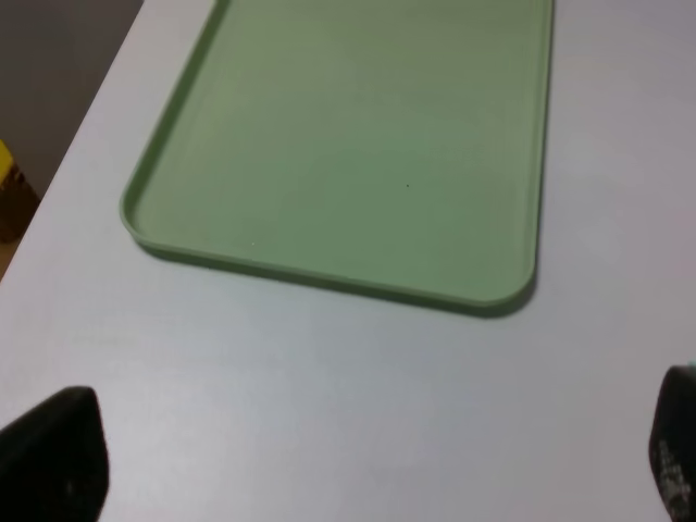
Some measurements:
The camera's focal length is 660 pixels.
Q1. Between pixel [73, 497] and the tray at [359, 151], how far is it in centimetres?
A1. 37.3 cm.

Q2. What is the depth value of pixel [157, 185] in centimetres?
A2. 42.4 cm.

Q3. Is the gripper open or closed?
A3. Open

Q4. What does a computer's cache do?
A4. It keeps often-used data close at hand so it can be fetched faster.

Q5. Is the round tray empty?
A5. The tray looks empty apart from tiny specks, but it's rectangular with rounded corners, not round.

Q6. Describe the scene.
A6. A shallow green tray with rounded corners sits on a pale, smooth tabletop. Two dark gripper fingers show at the lower left and right edges. Past the table's left edge there is a darker area with a bit of something yellow and brown.

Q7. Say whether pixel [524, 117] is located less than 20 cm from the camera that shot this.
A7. Nope.

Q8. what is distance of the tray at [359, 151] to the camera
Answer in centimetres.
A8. 44.1 cm.

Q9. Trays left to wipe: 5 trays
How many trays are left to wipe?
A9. There are 5 trays left to wipe.

